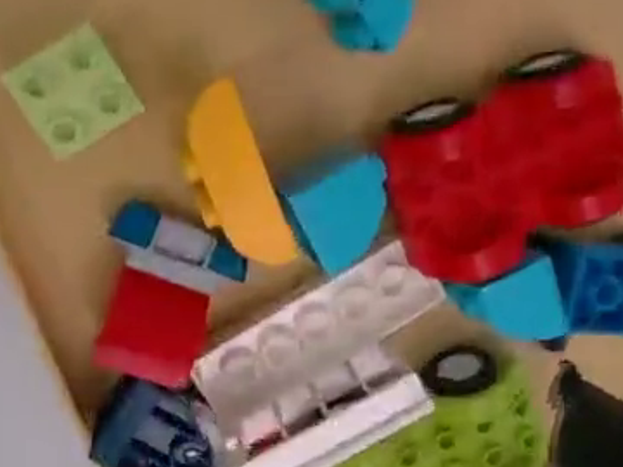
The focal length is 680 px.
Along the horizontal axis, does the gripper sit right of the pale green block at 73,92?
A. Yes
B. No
A
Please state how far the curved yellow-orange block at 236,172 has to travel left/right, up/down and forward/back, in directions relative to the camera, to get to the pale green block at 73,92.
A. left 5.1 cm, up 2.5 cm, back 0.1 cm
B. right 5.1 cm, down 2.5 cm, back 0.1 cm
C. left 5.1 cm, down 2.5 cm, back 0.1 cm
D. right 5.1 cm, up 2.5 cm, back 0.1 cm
A
